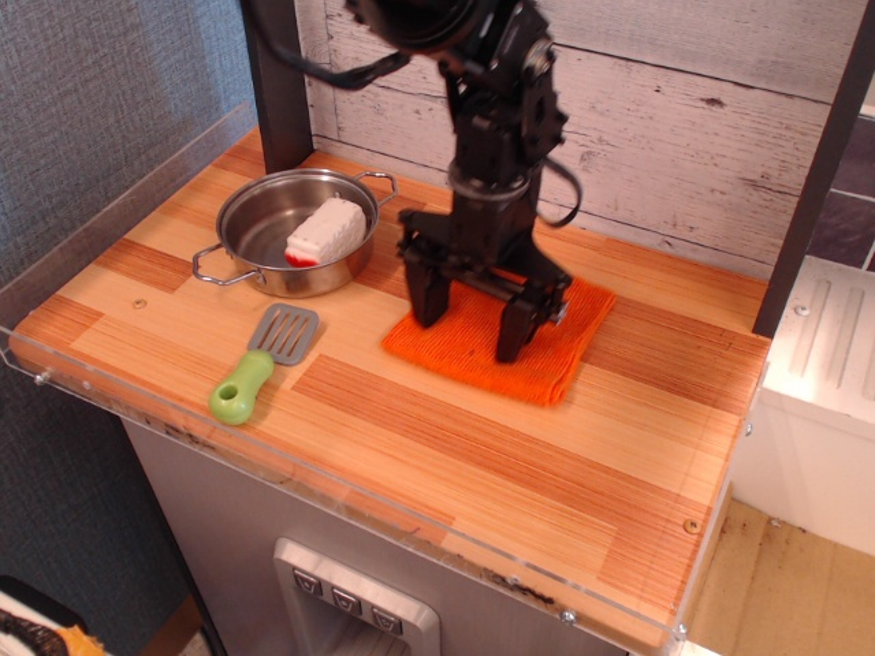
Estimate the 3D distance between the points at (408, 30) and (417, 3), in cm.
1.8
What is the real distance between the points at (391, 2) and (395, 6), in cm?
0.3
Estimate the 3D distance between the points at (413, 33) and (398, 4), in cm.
1.1
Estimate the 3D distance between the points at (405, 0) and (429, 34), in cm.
1.8
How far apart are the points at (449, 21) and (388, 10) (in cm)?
2.2
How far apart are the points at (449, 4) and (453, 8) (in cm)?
0.2
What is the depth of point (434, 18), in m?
0.275
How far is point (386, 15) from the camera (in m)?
0.286
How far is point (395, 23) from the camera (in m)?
0.284
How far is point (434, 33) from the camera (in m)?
0.282
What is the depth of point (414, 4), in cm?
26.7
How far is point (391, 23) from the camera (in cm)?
28.5
